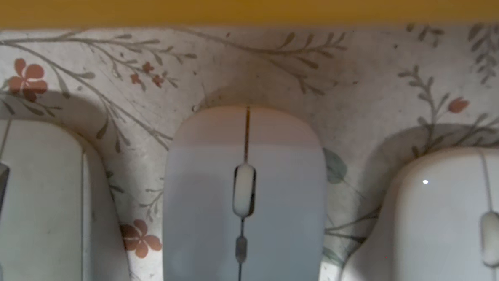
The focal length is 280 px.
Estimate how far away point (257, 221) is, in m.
0.094
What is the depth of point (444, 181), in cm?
9.3
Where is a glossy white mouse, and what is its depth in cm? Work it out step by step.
Position in the image: (245, 171)
Opposite edges: (163, 233), (322, 241)
Size in pixels = sqrt((322 - 163)**2 + (241 - 233)**2) = 159 px
True size ~ 5.5 cm
Distance from the camera = focal length * true size / size in pixels = 280 * 5.5 / 159 = 9.7 cm
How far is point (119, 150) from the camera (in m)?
0.116
